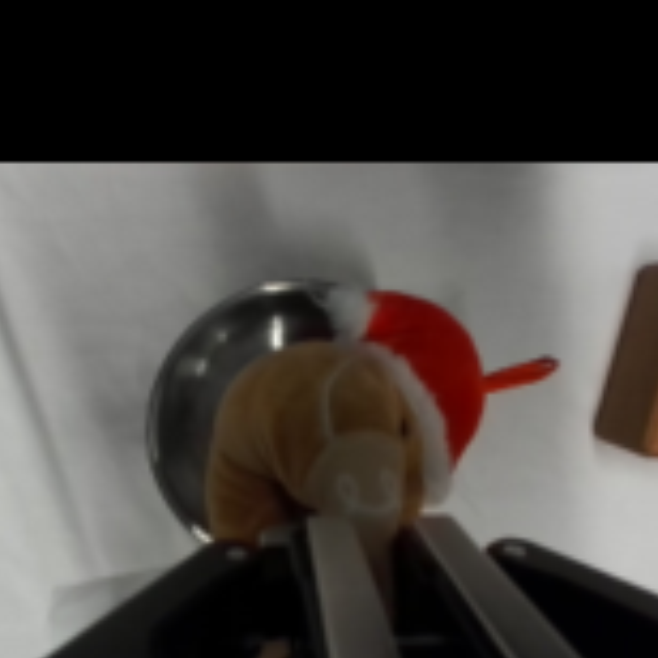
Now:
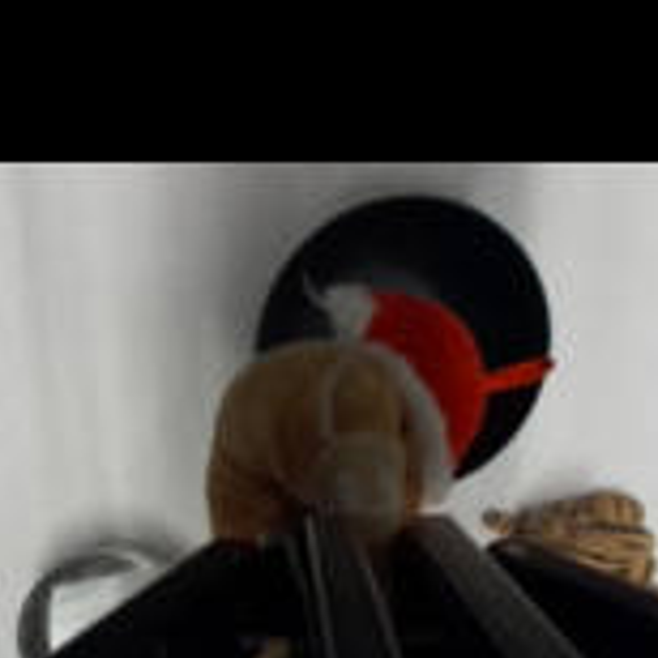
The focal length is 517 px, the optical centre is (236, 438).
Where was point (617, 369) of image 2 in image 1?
out of view
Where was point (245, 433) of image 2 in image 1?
moved
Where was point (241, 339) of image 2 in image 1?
out of view
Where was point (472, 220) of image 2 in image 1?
out of view
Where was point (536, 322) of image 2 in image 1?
out of view
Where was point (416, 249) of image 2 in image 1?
out of view
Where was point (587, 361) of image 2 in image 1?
out of view
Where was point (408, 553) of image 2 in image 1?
on the gripper
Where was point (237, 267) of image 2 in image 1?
out of view
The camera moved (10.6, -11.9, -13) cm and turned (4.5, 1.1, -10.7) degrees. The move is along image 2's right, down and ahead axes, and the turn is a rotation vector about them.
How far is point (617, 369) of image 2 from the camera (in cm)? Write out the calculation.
Match in image 1: out of view, so can't triangulate
Estimated depth ≈ 36.9 cm
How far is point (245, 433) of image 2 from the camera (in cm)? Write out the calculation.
Match in image 1: it moved, so can't triangulate
Estimated depth ≈ 14.2 cm
